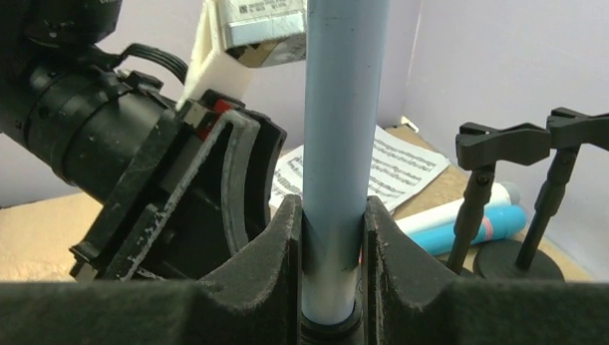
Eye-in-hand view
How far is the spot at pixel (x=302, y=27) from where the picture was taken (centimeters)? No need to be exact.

18 cm.

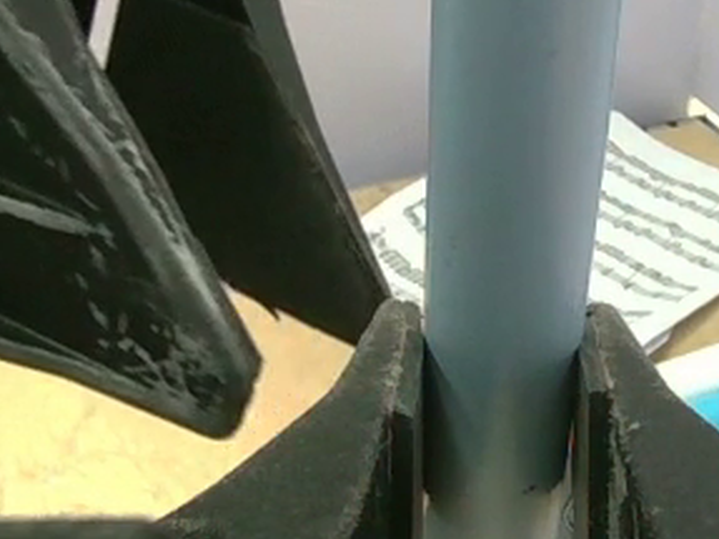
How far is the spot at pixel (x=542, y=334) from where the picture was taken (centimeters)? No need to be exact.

12 cm.

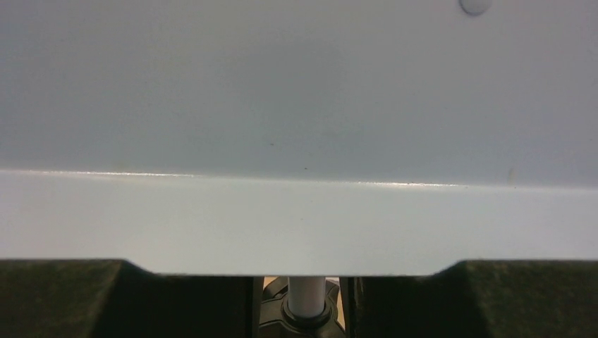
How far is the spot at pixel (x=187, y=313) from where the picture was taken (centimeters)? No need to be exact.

5 cm.

